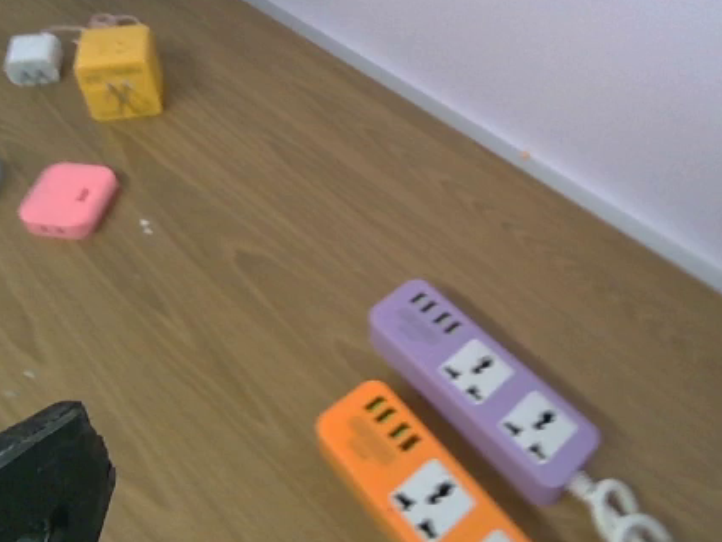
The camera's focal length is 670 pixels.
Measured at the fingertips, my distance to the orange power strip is 11.2 inches.
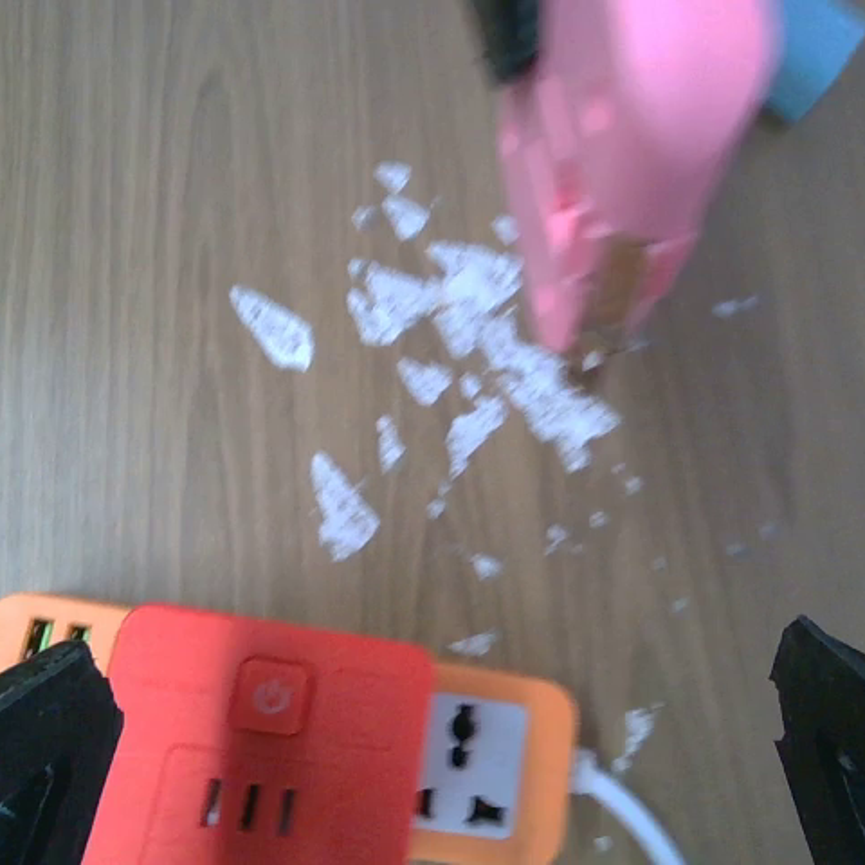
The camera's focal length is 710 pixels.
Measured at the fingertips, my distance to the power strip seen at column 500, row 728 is 4.1 inches.
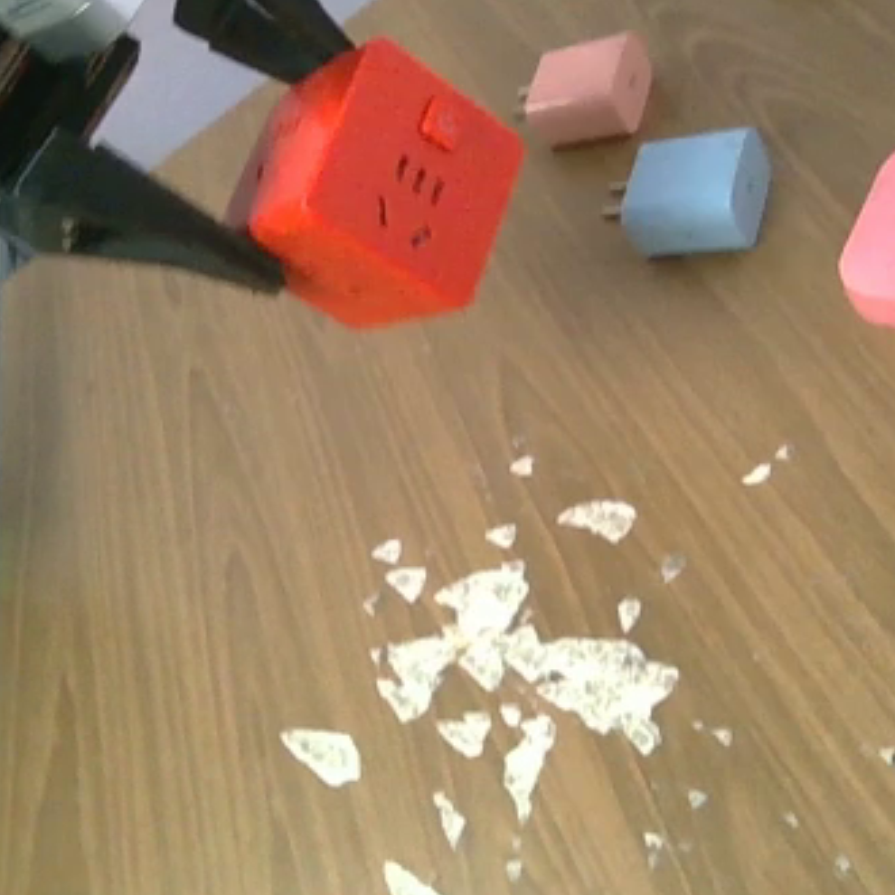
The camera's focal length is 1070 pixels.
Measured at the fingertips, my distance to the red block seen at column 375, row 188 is 8.6 inches.
